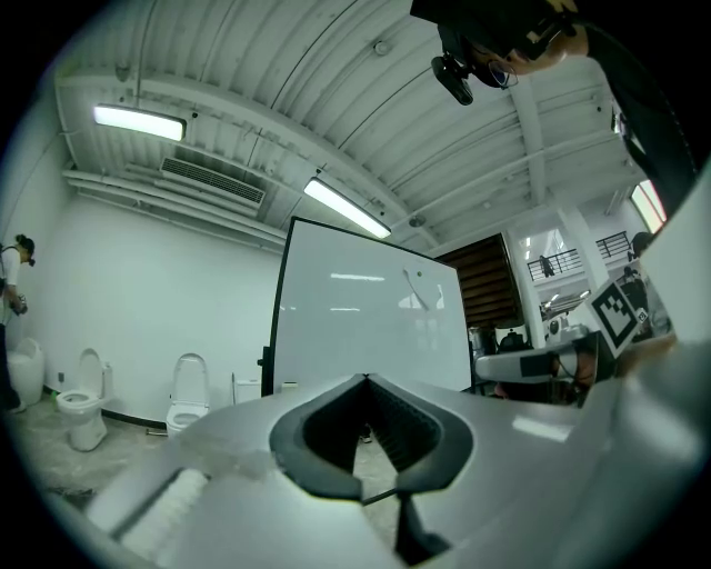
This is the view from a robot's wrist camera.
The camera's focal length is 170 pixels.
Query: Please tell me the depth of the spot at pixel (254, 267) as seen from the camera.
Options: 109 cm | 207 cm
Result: 207 cm
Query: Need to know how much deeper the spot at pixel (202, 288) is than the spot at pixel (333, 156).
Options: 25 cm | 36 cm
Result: 36 cm
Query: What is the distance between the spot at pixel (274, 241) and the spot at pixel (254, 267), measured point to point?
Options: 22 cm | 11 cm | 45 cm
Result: 45 cm
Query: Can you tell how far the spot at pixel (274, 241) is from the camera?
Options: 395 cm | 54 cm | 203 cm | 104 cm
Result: 203 cm
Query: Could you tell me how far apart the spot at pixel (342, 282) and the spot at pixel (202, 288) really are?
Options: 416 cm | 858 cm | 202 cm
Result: 202 cm
